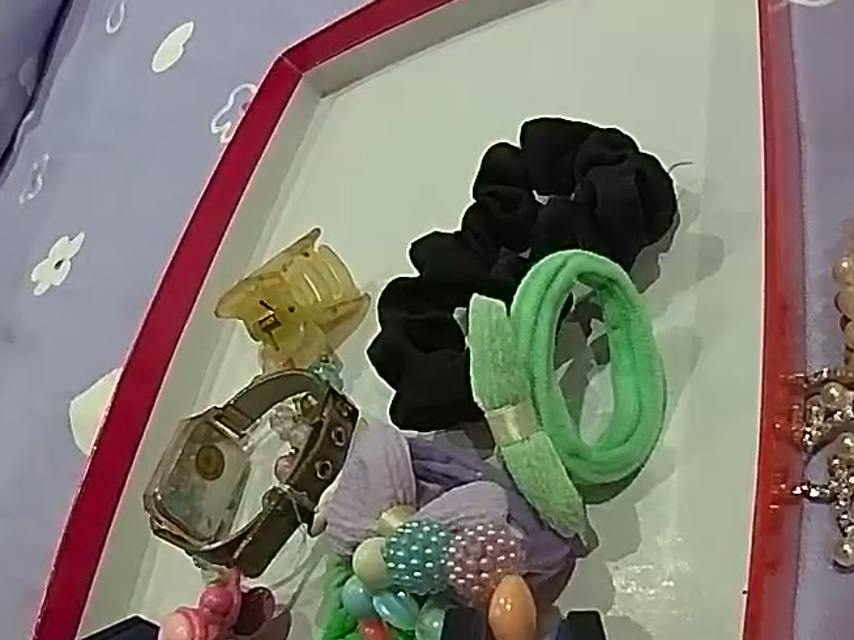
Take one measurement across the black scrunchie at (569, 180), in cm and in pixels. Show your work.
Physical size ≈ 8.1 cm
Edge pixels: (386, 381), (630, 137)
Size in the image = √((630 - 386)² + (381 - 137)²) = 345 px
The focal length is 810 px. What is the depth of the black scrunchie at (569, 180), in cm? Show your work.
Distance from the camera = focal length · physical size / size in the image = 810 · 8.1 / 345 = 19.0 cm
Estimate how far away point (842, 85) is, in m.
0.173
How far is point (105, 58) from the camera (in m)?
0.488
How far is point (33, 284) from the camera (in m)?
0.391
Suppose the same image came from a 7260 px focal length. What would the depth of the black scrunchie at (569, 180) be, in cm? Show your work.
Distance from the camera = focal length · physical size / size in the image = 7260 · 8.1 / 345 = 170.5 cm
